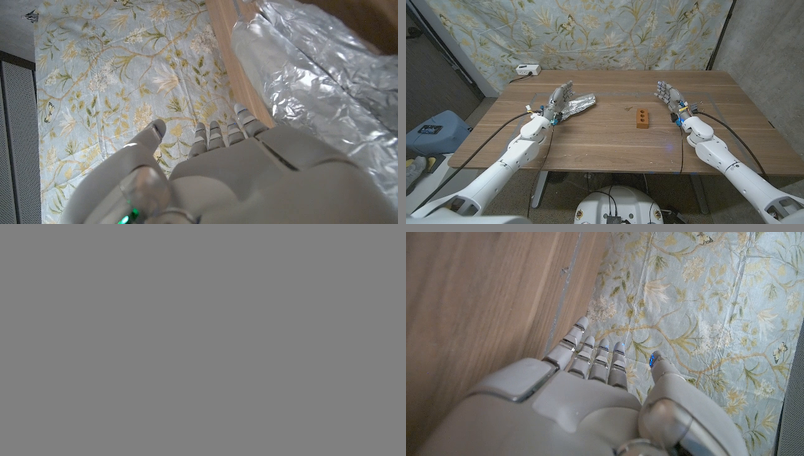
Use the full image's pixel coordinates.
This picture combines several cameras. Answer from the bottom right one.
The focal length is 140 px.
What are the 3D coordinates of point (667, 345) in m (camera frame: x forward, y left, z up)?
(0.508, -0.220, 0.009)

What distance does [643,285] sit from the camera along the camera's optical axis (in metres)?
0.507

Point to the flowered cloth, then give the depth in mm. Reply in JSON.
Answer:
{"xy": [704, 300], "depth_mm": 492}

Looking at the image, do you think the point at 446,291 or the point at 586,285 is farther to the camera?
the point at 586,285

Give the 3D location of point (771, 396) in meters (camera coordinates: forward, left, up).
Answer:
(0.545, -0.649, -0.174)

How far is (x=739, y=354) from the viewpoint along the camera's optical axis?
20.16 inches

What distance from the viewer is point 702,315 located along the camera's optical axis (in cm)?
49.4

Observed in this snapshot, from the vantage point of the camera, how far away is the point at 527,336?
0.189 meters

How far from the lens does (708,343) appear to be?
50.1 cm

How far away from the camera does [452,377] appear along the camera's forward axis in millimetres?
106

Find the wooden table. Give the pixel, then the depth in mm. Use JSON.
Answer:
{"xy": [480, 306], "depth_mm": 113}

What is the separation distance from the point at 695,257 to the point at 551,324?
0.542 metres

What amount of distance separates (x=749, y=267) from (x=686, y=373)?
0.413 m

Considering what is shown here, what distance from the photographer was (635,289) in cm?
51.1

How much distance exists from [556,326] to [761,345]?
28.79 inches

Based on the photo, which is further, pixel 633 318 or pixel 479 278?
pixel 633 318

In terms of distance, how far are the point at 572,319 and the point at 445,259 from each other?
0.290m

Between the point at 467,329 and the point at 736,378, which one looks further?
the point at 736,378

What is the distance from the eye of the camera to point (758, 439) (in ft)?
1.781
